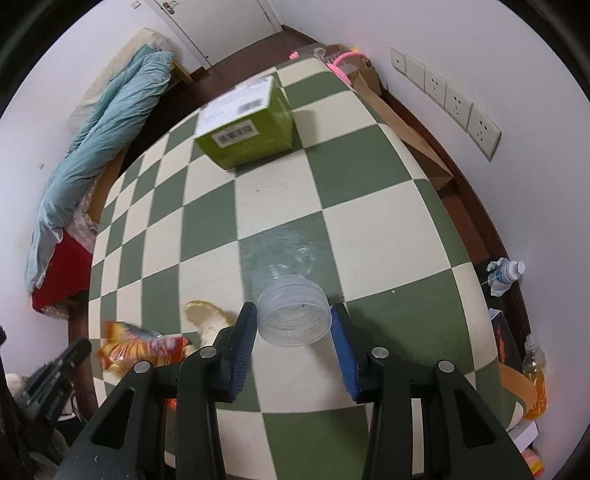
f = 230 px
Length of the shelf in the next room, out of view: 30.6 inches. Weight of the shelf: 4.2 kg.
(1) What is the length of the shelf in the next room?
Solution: The shelf in the next room is 30.6 inches long.
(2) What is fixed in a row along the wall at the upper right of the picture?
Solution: White electrical wall sockets
(3) What's the depth to the wrapper at pixel <143, 347>?
Solution: 0.165 meters.
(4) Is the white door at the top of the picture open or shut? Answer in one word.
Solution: Shut
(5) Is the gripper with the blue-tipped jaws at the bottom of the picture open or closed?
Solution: The gripper is open.
(6) As seen in the photo, which lies farther from the camera: point <243, 281> or point <355, 286>?
Solution: Point <243, 281>.
(7) Looking at this photo, is point <292, 223> farther from the camera than the spot at pixel <407, 136>?
Solution: No.
(8) What's the depth to the spot at pixel <206, 314>?
Solution: 0.170 meters.
